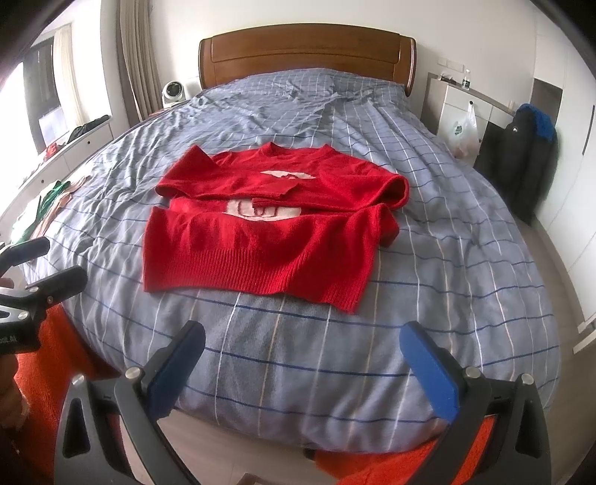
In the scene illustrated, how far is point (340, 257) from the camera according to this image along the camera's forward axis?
0.25 metres

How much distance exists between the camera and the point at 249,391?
19.7 centimetres

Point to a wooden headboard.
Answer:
(306,52)

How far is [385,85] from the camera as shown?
1.16 metres

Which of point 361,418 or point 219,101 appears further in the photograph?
point 219,101

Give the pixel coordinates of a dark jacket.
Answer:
(529,160)

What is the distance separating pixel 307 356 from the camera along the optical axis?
21.0 cm

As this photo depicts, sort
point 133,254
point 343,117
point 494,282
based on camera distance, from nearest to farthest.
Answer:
point 494,282, point 133,254, point 343,117

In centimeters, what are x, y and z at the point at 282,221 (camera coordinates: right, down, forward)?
(-2.2, -4.1, 27.0)

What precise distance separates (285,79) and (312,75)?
0.18m

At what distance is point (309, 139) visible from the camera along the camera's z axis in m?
0.51

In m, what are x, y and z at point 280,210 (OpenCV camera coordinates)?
(-0.029, -0.066, 0.325)

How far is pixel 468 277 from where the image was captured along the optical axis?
0.848 ft

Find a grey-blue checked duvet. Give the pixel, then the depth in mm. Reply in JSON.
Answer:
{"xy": [428, 231], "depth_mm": 326}

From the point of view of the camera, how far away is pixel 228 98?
1.07m

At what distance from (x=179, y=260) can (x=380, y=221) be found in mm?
252

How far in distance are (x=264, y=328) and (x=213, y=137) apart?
23.37 inches

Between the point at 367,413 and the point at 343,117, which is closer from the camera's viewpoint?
the point at 367,413

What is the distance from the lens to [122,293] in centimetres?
24.2

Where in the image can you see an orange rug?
(56,351)

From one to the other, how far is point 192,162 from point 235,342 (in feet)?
1.13
